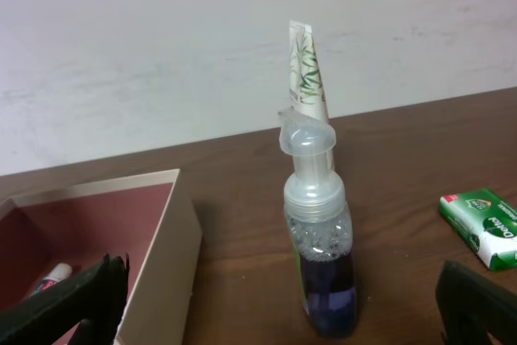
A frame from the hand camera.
The green soap box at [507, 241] is located 26.8 centimetres from the end effector's fingertips.
